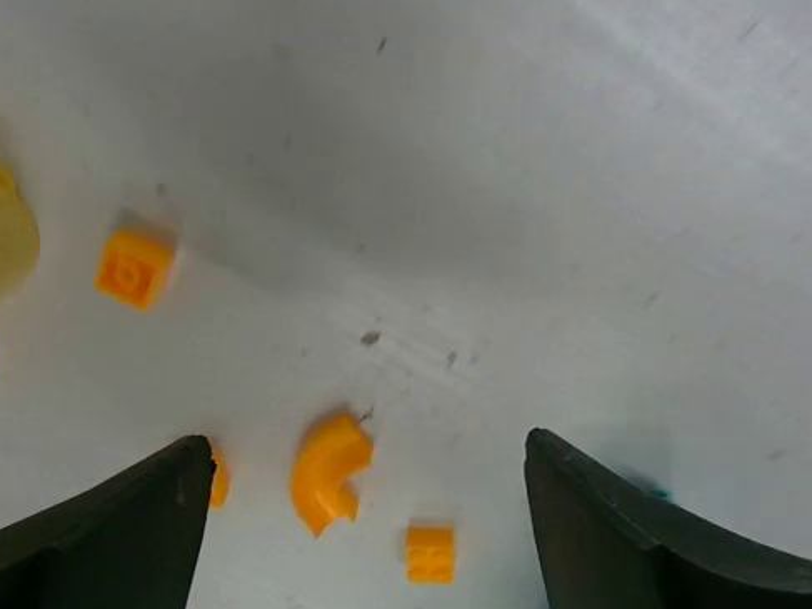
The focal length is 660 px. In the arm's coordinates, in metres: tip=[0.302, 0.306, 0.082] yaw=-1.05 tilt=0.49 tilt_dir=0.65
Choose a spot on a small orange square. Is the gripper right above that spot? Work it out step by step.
Small orange square: at (429, 551)
Where the gripper would land: (383, 360)
Gap right in the picture ≈ 0.014 m
Gap up in the picture ≈ -0.068 m
Picture right, in the arm's axes = (cos(yaw), sin(yaw)) = (cos(-1.05), sin(-1.05)) = (0.498, -0.867)
Picture up, in the arm's axes = (-sin(yaw), cos(yaw)) = (0.867, 0.498)
Move = gap right × picture right + gap up × picture up = 0.014 × (0.498, -0.867) + (-0.068) × (0.867, 0.498) = (-0.052, -0.046) m
New position = tip + move = (0.302, 0.306) + (-0.052, -0.046) = (0.250, 0.260) m
Distance to move = √((-0.052)² + (-0.046)²) = 0.069 m
Lined up (within 0.02 m)? 0.069 ≥ 0.02, so no
